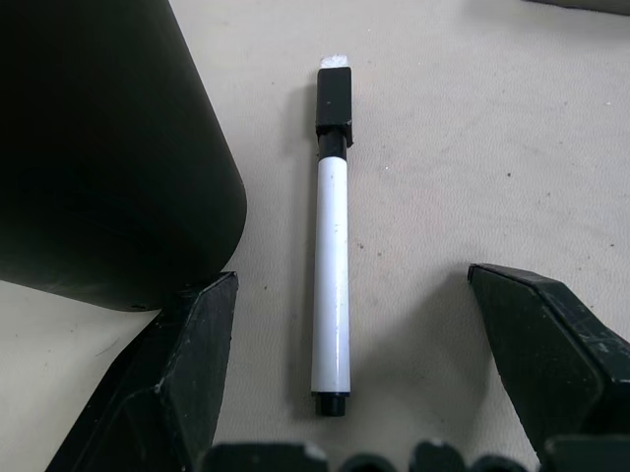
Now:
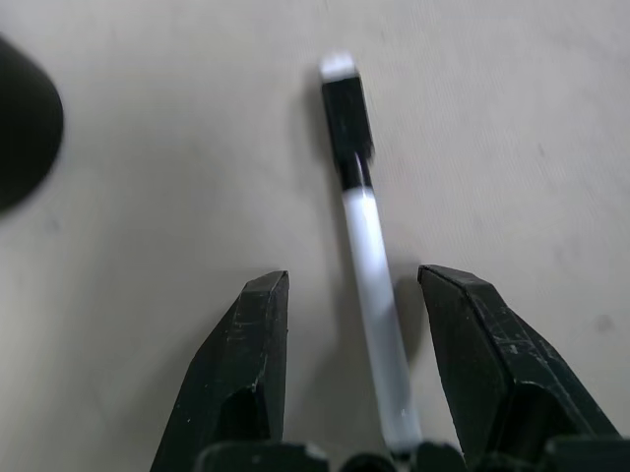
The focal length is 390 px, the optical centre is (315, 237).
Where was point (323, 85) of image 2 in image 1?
moved
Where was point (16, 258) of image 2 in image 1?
hidden
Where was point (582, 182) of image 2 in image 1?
out of view
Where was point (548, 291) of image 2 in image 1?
out of view
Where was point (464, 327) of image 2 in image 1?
on the gripper
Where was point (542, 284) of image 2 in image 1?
out of view
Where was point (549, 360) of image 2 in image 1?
on the gripper
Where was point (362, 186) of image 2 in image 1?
moved
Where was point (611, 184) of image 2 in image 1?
out of view
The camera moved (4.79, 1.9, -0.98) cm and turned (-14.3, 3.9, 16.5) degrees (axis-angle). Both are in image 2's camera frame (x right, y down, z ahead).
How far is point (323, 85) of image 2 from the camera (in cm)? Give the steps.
Match in image 1: it moved, so can't triangulate
Estimated depth ≈ 10.6 cm
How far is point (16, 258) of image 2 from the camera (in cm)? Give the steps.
Match in image 1: hidden, so can't triangulate
Estimated depth ≈ 11.4 cm
